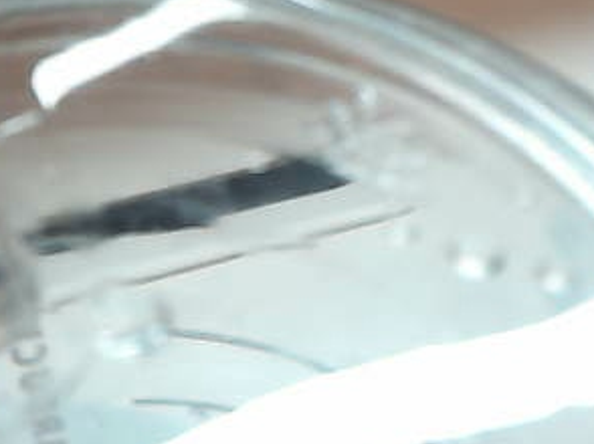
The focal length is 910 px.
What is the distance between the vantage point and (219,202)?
0.834 feet

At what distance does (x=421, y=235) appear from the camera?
0.25m

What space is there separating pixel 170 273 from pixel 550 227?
101 millimetres

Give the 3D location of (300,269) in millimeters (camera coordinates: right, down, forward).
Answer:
(1, 12, 240)

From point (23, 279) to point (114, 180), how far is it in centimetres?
4.1

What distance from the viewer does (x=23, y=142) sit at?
0.878 ft

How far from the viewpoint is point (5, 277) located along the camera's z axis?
0.764 feet

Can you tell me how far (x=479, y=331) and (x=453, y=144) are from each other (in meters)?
0.06

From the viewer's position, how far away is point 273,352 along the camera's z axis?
0.738 ft

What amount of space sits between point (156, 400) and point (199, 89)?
108mm

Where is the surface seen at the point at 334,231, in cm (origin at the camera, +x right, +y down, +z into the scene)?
(1.0, 0.2, 24.9)

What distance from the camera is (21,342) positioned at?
8.70 inches

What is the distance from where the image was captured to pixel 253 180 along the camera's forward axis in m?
0.26

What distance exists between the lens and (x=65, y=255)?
24.0 centimetres

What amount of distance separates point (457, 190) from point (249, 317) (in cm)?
7.0

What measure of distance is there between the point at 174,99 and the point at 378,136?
6.4 centimetres

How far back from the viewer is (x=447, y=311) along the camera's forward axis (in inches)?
9.16

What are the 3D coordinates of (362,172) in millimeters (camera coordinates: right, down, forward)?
(19, -14, 263)
